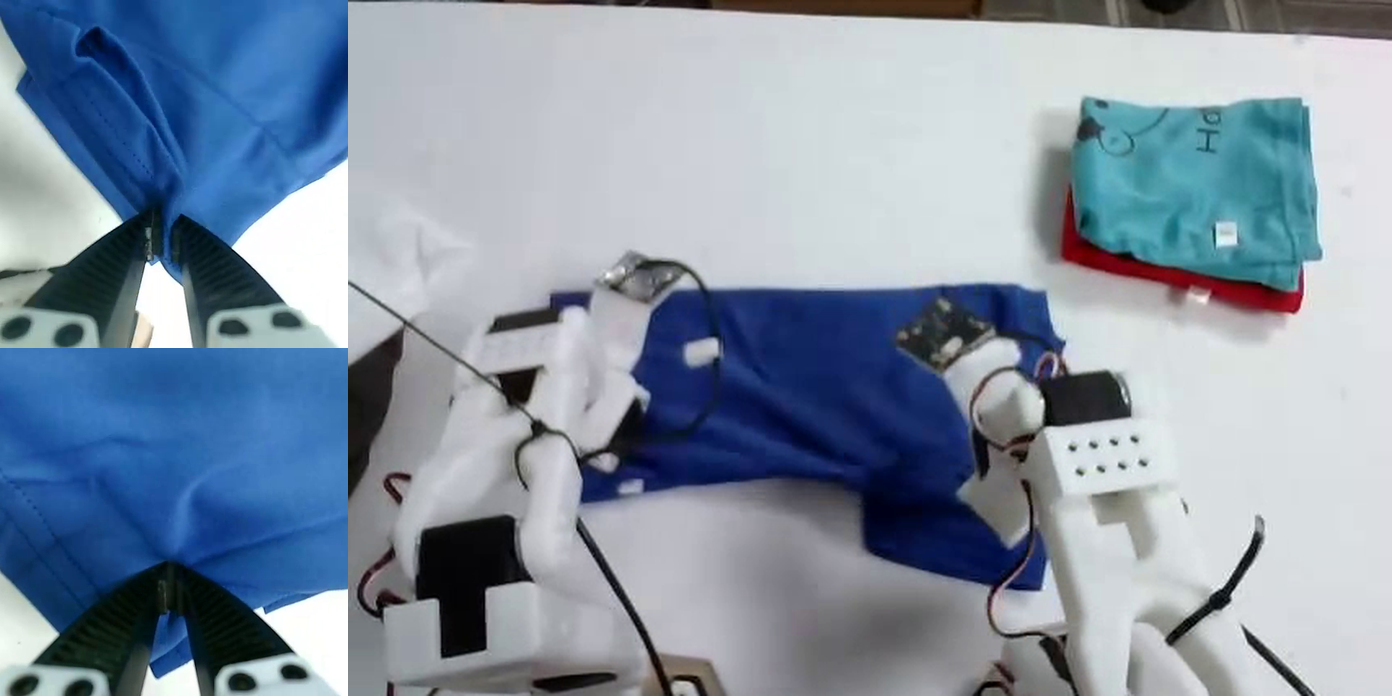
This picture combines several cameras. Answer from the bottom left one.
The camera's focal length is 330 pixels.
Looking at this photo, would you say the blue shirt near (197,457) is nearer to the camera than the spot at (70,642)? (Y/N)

N

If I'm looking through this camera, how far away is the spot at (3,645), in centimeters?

Looks like 13.2 cm.

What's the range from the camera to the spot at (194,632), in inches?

Estimated at 3.7 in.

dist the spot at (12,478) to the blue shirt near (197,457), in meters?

0.064 m

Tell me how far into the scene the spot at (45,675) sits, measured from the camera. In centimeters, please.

Maybe 7.4 cm.

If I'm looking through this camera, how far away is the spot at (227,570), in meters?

0.134 m or so.

